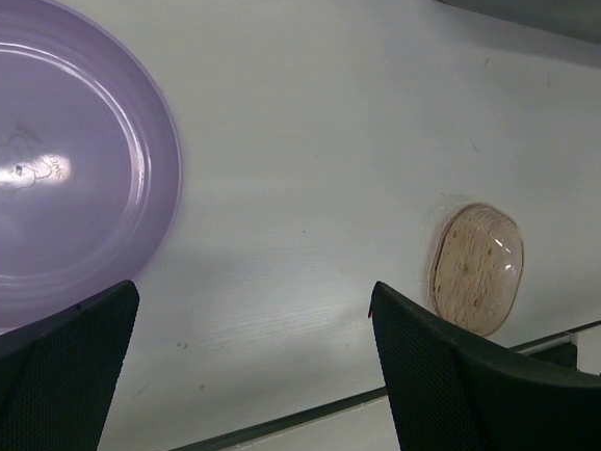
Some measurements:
The tan plate at x=476, y=267 is where the lavender plate at x=29, y=165 needs to go. Does it have to move closer to the camera or farther from the camera?
farther

In the picture, is the lavender plate at x=29, y=165 further left or further right than the tan plate at x=476, y=267?
left

For the tan plate at x=476, y=267 to reach the lavender plate at x=29, y=165, which vertical direction in the image does it need to move?
up

